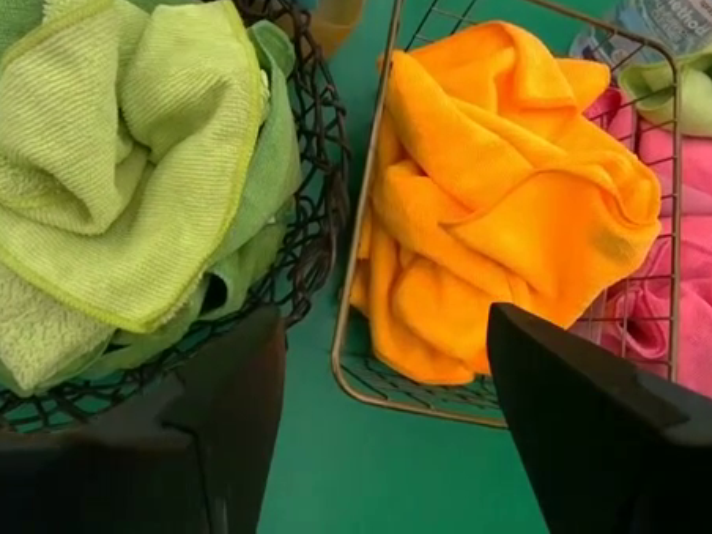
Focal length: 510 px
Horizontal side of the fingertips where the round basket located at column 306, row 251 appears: left
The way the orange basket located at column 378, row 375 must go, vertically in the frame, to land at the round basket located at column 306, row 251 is up.
